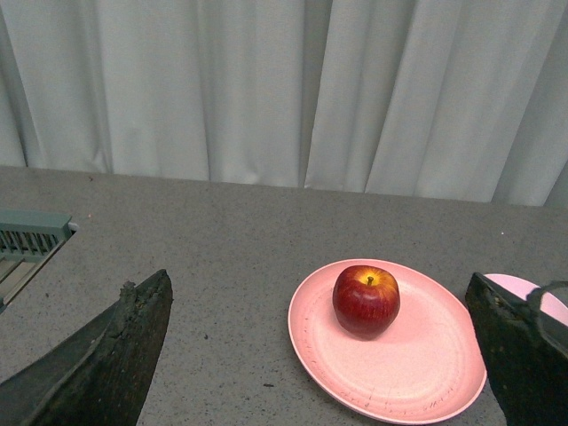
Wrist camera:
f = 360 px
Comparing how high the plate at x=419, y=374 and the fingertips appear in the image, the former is lower.
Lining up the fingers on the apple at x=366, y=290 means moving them 8.3 cm to the right and 20.2 cm down.
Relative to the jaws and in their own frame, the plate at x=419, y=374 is 14.0 cm to the right, 27.6 cm down and 17.1 cm forward.
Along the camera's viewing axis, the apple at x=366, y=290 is 39.7 cm out.
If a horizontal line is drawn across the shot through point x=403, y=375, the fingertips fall above it.
